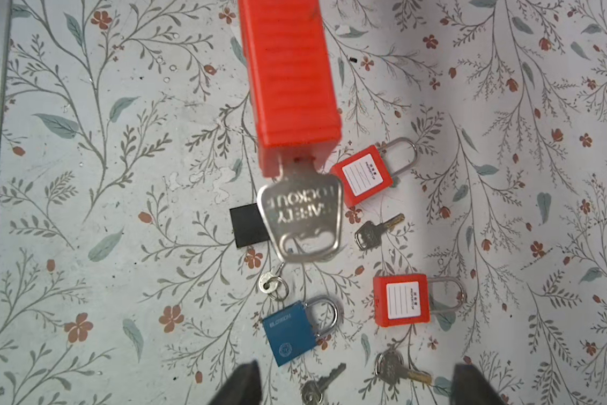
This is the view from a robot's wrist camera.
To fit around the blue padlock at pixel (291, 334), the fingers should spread 37 millimetres.
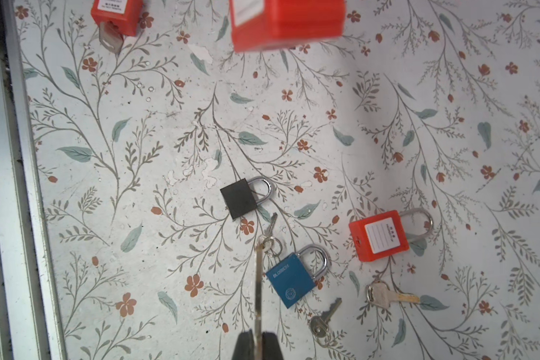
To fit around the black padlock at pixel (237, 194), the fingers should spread 31 millimetres.
